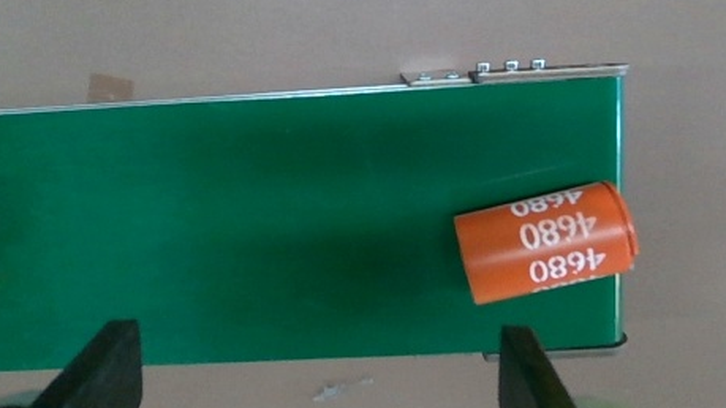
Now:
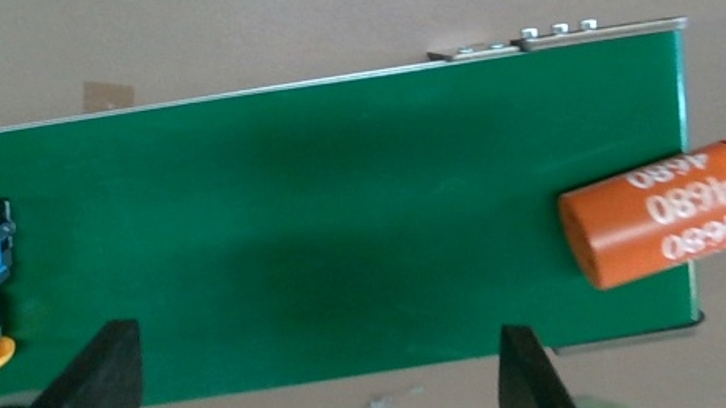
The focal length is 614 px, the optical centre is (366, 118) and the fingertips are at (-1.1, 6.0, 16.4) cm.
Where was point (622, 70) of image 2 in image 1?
[563, 107]
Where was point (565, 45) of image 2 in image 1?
[513, 81]
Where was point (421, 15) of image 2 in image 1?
[397, 38]
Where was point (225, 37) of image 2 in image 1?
[219, 44]
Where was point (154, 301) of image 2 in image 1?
[93, 275]
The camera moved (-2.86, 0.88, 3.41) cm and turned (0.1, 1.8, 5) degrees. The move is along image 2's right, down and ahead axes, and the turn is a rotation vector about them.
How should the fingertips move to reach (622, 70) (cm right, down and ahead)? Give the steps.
Match in image 1: (563, 107)
Lens distortion: small
With the camera's turn undone = (563, 107) rotated by (-0.1, -1.8, -5) degrees = (540, 92)
Shift in x = 540 - 622 = -82 px
Pixels from centre = 540 - 366 = 174 px
Depth = (focal length × move right - pixels from centre × move ahead) / shift = (614 × (-2.86) - 174 × 3.41) / (-82) = (-1756.04 - 593.34) / (-82) = -2349.38 / (-82) = 28.7 cm
Right of the camera = (x - centre x) × depth / focal length = (622 - 366) × 28.7 / 614 = 12.0 cm
Down from the camera = (y - centre y) × depth / focal length = (70 - 118) × 28.7 / 614 = -2.2 cm
Offset = (right, down, depth) - fingertips = (12.0, -2.2, 28.7) - (-1.1, 6.0, 16.4) = (13.1, -8.2, 12.3) cm
Between the fingers? no
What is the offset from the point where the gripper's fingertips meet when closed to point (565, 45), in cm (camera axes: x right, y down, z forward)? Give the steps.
Match in image 1: (513, 81)
Lens distortion: small
With the camera's turn undone = (513, 81) rotated by (-0.1, -1.8, -5) degrees = (489, 71)
Shift in x = 489 - 565 = -76 px
Pixels from centre = 489 - 366 = 123 px
Depth = (focal length × move right - pixels from centre × move ahead) / shift = (614 × (-2.86) - 123 × 3.41) / (-76) = (-1756.04 - 419.43) / (-76) = -2175.47 / (-76) = 28.6 cm
Right of the camera = (x - centre x) × depth / focal length = (565 - 366) × 28.6 / 614 = 9.3 cm
Down from the camera = (y - centre y) × depth / focal length = (45 - 118) × 28.6 / 614 = -3.4 cm
Offset = (right, down, depth) - fingertips = (9.3, -3.4, 28.6) - (-1.1, 6.0, 16.4) = (10.4, -9.4, 12.2) cm
Between the fingers? no
